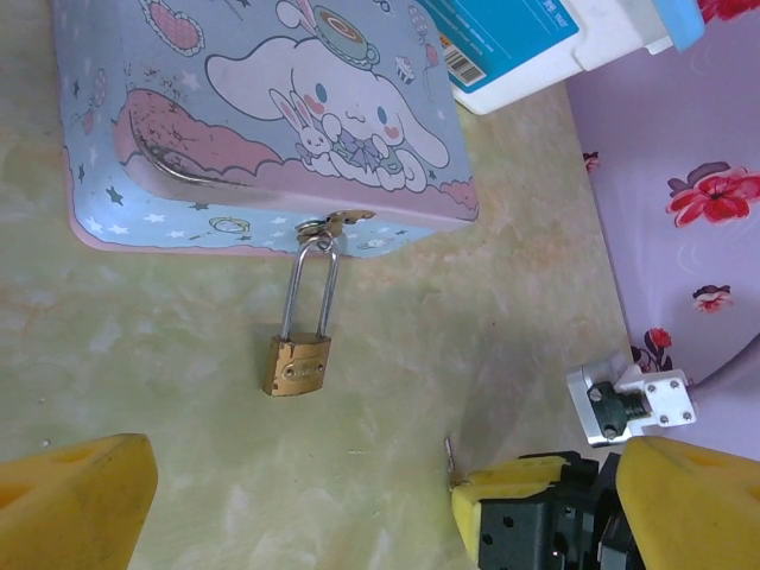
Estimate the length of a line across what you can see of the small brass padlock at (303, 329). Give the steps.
Physical size ≈ 7.4 cm
Edges: (291, 394), (321, 233)
Size in pixels = √((321 − 291)² + (394 − 233)²) = 164 px
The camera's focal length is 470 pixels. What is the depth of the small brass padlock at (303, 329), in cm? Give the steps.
Depth = focal length × physical size / size in pixels = 470 × 7.4 / 164 = 21.2 cm
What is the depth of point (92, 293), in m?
0.173
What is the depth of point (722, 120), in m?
0.630
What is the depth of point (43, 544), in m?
0.065
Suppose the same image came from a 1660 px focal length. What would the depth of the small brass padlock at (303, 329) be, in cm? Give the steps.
Depth = focal length × physical size / size in pixels = 1660 × 7.4 / 164 = 74.9 cm
